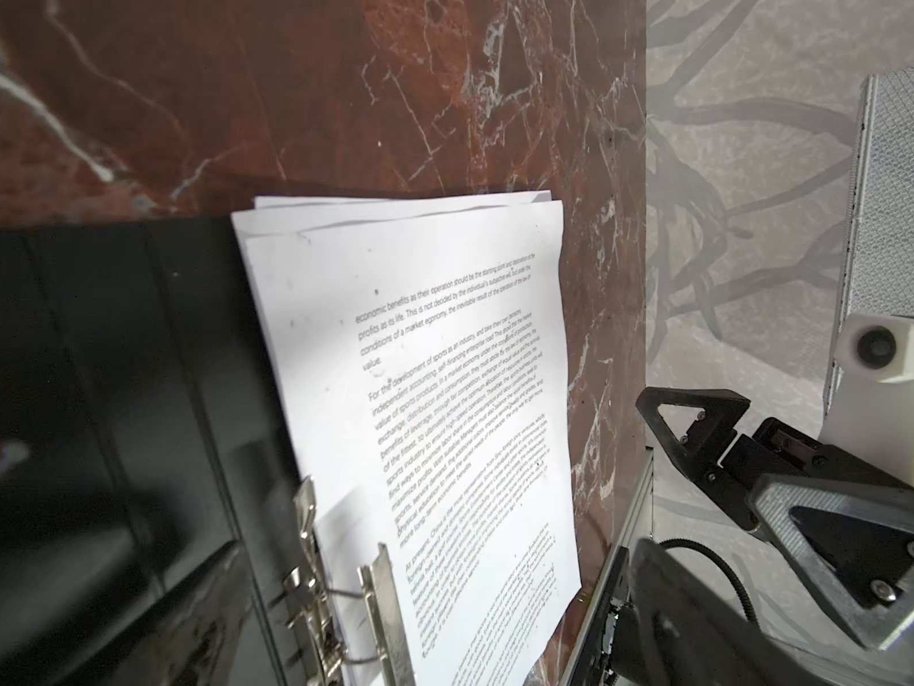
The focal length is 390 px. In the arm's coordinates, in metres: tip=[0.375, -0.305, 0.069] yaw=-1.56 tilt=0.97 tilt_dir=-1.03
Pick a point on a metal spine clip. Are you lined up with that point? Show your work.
Metal spine clip: pixel (305, 584)
Where the gripper would land, going straight down: (313, 507)
Error right in the image: about -0.001 m
Error up in the image: about -0.025 m
Image right, in the arm's axes = (cos(yaw), sin(yaw)) = (cos(-1.56), sin(-1.56)) = (0.011, -1.000)
Image up, in the arm's axes = (-sin(yaw), cos(yaw)) = (1.000, 0.011)
Move = error right * image right + error up * image up = -0.001 * (0.011, -1.000) + (-0.025) * (1.000, 0.011) = (-0.025, 0.001) m
Goal = tip + move = (0.375, -0.305) + (-0.025, 0.001) = (0.350, -0.304) m
Length of the move = sqrt((-0.025)^2 + 0.001^2) = 0.025 m
Lined up (within 0.02 m)? 0.025 >= 0.02, so no
